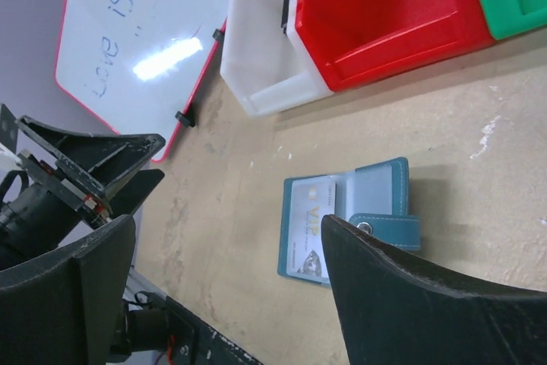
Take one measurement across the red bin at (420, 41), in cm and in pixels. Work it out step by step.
Physical size ~ 12.5 cm
Edge pixels: (305, 46), (488, 46)
Size in the image = 488 - 305 = 183 px
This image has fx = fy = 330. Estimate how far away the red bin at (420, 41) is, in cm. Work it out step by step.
Depth = focal length * physical size / size in the image = 330 * 12.5 / 183 = 22.5 cm
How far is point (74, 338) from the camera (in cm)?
9.1
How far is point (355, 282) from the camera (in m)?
0.109
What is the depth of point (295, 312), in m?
0.331
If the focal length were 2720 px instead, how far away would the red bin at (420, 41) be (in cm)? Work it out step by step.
Depth = focal length * physical size / size in the image = 2720 * 12.5 / 183 = 185.8 cm
